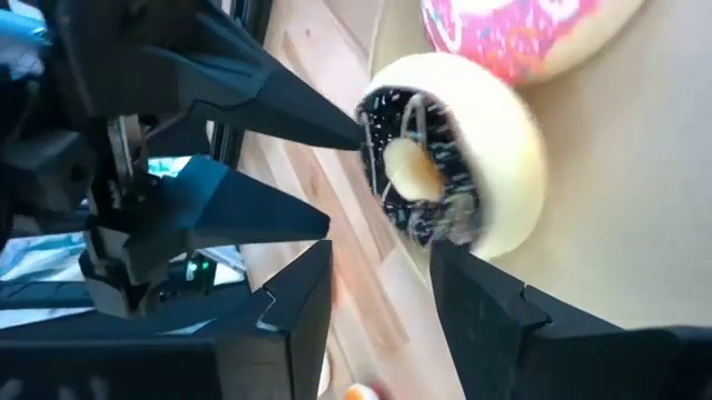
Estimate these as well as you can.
Between the surface at (326, 316) and the surface at (520, 326), the one that comes first in depth is the surface at (520, 326).
The depth at the surface at (313, 98) is 11.7 cm.
Along the camera's viewing axis, the surface at (531, 78) is 11.7 cm out.
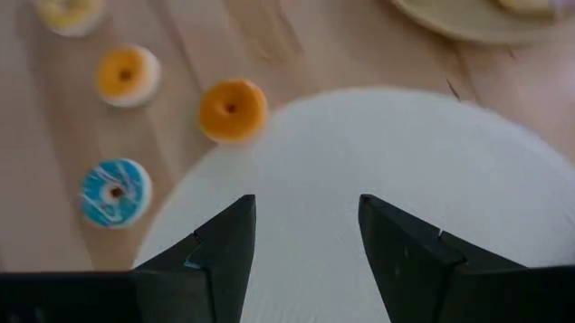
Between the surface at (158, 99) and the surface at (193, 259), the one that comes first in depth is the surface at (193, 259).
The depth at the surface at (392, 227) is 8.1 cm.
Along the camera's viewing axis, the surface at (138, 240) is 21.1 cm out.
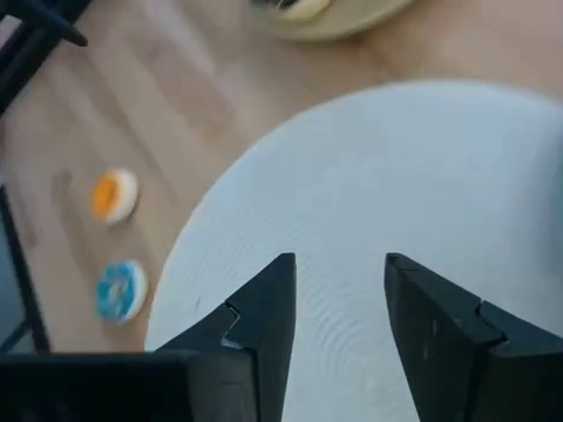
Between the surface at (208, 238) and the surface at (59, 81), the one that comes first in depth is the surface at (208, 238).
The depth at the surface at (519, 111) is 21.1 cm.
Along the camera's viewing axis, the surface at (468, 130) is 22.3 cm out.
